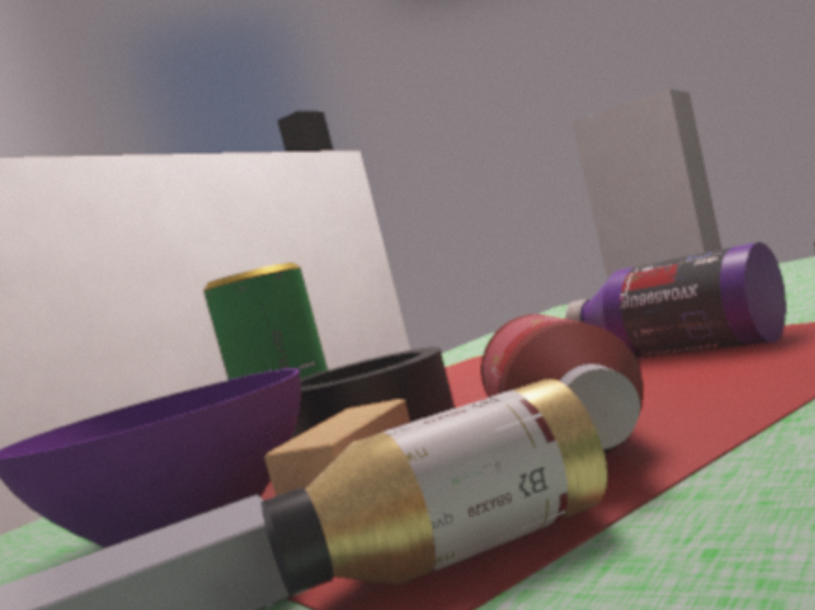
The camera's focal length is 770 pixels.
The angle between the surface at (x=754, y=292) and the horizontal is 90 degrees.
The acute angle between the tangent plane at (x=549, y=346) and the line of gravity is 53 degrees.
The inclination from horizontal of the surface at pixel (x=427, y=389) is 90 degrees.
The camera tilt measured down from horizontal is 2 degrees.
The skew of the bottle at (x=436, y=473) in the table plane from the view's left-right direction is 20 degrees.
